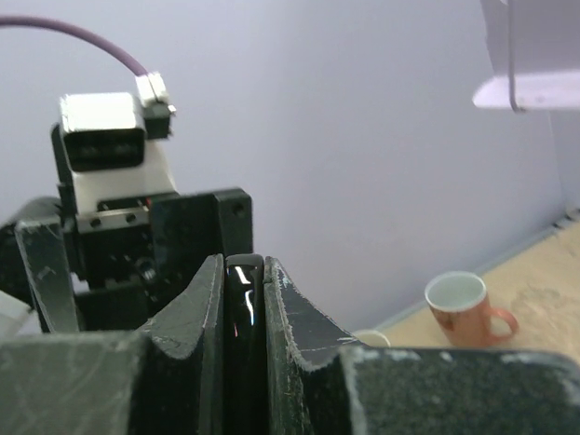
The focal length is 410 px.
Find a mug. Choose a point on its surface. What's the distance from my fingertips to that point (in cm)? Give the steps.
Where the fingertips would meet: pixel (244, 288), depth ≈ 14.8 cm
Mug: pixel (457, 295), depth ≈ 59.6 cm
Ahead = object depth - fingertip depth = 59.6 - 14.8 = 44.8 cm
Right of the fingertips ≈ 31.1 cm
Down from the fingertips ≈ 9.0 cm
Distance = sqrt(ahead^2 + right^2 + down^2) = sqrt(44.8^2 + 31.1^2 + 9.0^2) = 55.3 cm
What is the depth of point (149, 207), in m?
0.232
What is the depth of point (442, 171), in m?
0.719
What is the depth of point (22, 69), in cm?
55.0
